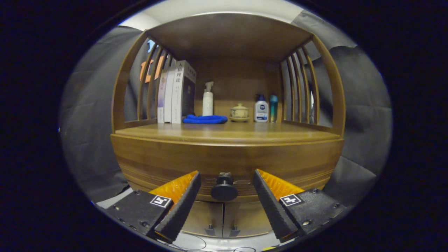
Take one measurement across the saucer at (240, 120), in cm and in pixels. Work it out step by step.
Actual span ~ 7.4 cm
Edge pixels: (230, 119), (248, 119)
Span in pixels = 248 - 230 = 18 px
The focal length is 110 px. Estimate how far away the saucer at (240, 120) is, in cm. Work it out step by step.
Depth = focal length * actual span / span in pixels = 110 * 7.4 / 18 = 45.2 cm
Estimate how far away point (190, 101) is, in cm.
45.0
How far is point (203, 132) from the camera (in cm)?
21.0
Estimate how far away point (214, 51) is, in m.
0.39
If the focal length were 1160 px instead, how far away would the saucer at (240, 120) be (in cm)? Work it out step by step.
Depth = focal length * actual span / span in pixels = 1160 * 7.4 / 18 = 476.9 cm
